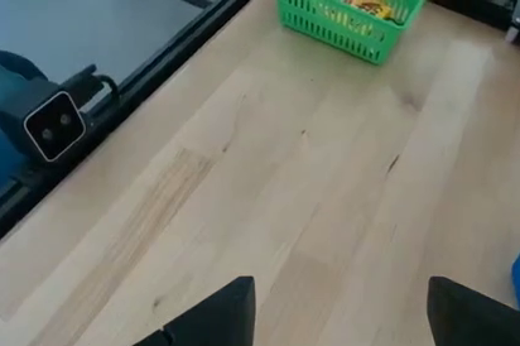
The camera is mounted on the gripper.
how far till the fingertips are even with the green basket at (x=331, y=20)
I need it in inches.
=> 15.0in forward.
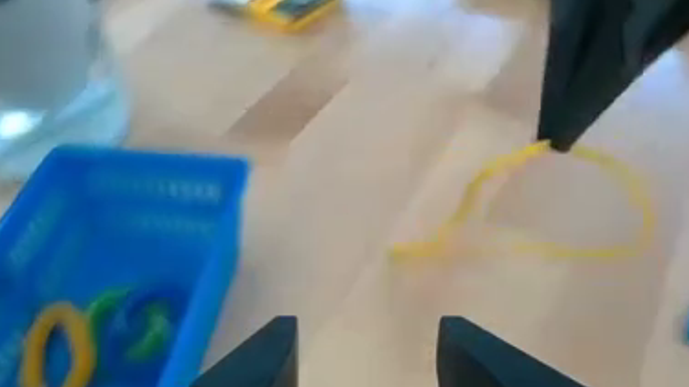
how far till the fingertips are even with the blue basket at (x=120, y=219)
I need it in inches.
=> 8.9in forward.
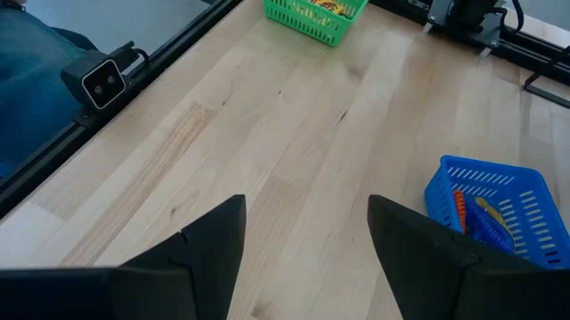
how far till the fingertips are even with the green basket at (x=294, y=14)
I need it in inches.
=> 15.2in forward.
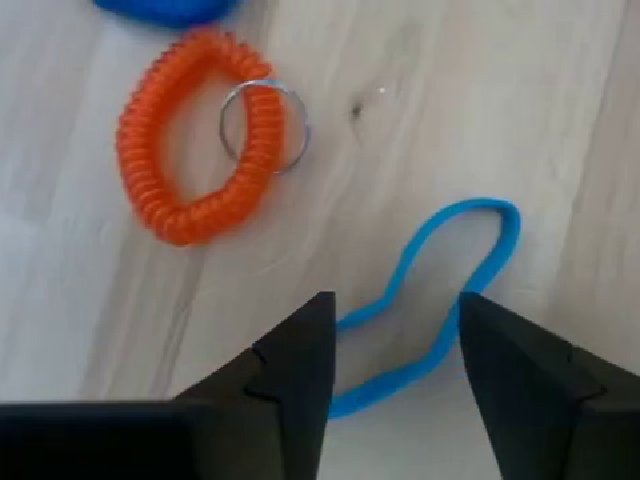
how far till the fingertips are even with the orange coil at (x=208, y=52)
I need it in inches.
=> 1.2in forward.
